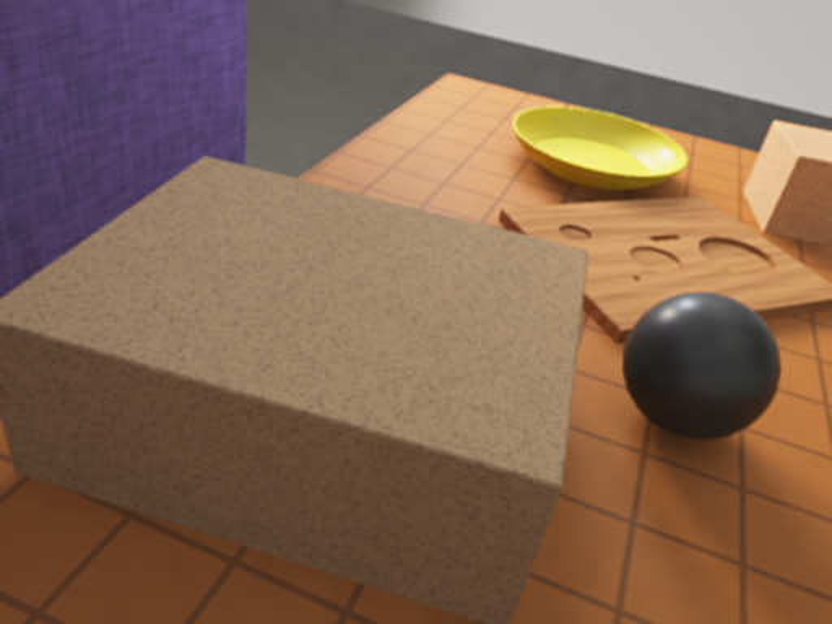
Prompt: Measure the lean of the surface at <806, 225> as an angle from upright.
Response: ~0 degrees.

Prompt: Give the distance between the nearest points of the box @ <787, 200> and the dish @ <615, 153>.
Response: ~59 mm.

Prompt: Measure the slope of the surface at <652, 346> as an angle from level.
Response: ~66 degrees.

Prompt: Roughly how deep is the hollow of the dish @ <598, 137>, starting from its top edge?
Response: ~21 mm.

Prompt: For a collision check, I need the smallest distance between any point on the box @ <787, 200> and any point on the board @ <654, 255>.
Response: ~25 mm.

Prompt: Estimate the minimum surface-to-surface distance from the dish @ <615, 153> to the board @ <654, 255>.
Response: ~14 mm.

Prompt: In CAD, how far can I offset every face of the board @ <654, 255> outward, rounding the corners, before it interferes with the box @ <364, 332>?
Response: ~53 mm.

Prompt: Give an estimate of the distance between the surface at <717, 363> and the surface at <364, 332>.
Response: ~148 mm.

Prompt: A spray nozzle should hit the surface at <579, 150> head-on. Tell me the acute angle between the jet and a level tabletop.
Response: ~90 degrees.

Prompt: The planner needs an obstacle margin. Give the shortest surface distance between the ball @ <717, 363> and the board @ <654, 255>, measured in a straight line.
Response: ~30 mm.

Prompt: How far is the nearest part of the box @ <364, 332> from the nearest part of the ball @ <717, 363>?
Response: ~28 mm.

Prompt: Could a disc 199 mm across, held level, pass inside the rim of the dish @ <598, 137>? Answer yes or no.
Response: No.

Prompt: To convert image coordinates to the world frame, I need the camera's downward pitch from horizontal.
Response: ~34 degrees.

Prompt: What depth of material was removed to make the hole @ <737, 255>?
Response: ~5 mm.

